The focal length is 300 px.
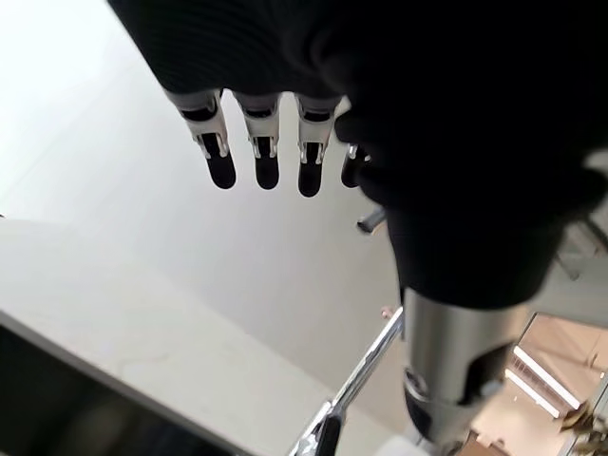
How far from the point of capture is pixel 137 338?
510 millimetres

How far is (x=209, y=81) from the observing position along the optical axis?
80mm

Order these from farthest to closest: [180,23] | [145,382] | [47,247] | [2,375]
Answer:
[47,247]
[145,382]
[2,375]
[180,23]

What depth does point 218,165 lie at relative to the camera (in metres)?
0.170

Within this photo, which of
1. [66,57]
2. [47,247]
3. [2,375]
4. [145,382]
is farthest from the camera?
[66,57]

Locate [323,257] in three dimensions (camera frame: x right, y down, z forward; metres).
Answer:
(0.058, 0.057, 1.169)

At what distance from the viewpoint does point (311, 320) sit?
112.2 cm

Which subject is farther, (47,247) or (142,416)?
(47,247)

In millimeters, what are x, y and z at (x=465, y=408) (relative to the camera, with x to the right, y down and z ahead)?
(45, 48, 85)

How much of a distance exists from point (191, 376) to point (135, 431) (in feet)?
0.578

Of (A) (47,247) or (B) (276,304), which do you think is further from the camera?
(B) (276,304)

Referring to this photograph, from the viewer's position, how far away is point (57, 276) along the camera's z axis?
50.3 centimetres

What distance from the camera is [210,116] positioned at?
12.8 centimetres

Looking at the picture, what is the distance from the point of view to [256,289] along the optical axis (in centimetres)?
106.5

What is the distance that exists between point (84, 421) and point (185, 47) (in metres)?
0.417

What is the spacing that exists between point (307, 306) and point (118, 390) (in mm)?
809

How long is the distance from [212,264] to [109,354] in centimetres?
61.9

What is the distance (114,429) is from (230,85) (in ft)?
1.356

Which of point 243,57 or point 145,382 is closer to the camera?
point 243,57

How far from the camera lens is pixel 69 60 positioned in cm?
95.9

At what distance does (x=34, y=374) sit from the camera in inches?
12.49

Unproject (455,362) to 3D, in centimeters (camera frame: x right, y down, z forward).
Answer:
(3.8, 3.1, 7.7)

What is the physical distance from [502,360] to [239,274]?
1.024m
